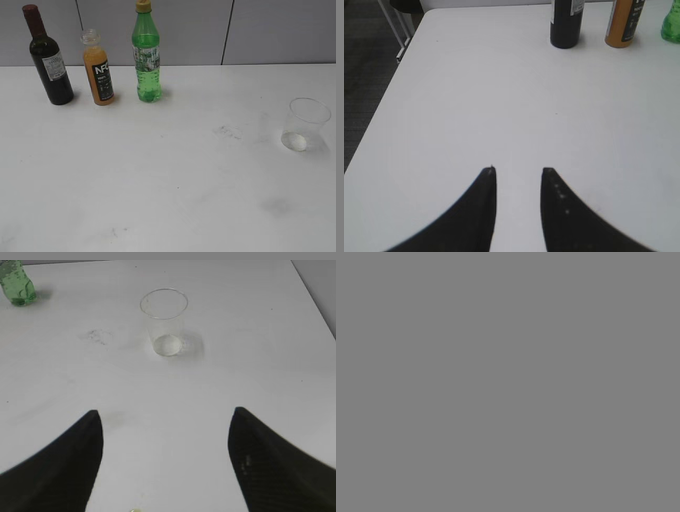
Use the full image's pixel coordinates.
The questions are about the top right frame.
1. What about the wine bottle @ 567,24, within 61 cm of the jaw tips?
yes
